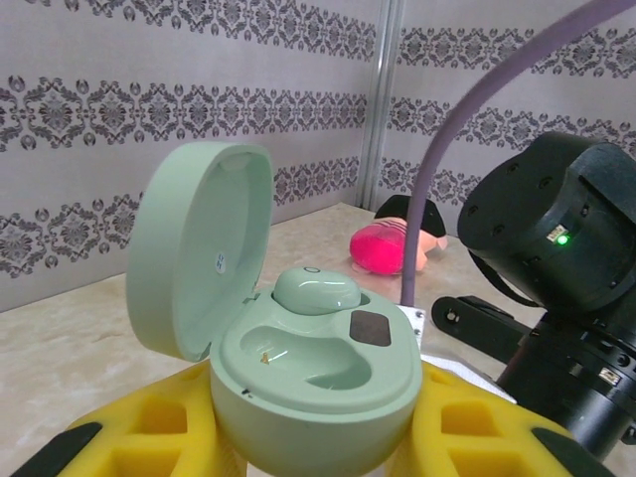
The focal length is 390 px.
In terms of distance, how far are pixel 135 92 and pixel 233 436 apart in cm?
49.1

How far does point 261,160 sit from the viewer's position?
9.3 cm

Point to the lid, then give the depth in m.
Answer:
(194, 248), 0.075 m

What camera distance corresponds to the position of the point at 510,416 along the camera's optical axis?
2.54 inches

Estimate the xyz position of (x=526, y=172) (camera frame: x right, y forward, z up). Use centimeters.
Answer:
(10.0, 18.1, 3.2)

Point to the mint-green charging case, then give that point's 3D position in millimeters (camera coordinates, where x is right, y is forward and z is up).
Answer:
(313, 368), at (0, 74, -24)

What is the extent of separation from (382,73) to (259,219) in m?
0.830

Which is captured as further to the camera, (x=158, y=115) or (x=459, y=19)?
(x=459, y=19)

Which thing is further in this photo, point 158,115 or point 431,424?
point 158,115

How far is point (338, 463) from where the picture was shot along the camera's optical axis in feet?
0.199

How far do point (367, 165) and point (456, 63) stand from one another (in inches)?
10.91

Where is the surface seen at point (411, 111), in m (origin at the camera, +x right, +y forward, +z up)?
(0.215, 0.836, 0.279)

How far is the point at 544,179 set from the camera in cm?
16.8

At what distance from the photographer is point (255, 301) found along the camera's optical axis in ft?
0.294

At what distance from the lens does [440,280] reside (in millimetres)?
575

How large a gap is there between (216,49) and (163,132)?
0.139 m

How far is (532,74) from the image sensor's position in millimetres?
666

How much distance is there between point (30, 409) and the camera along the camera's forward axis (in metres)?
0.304
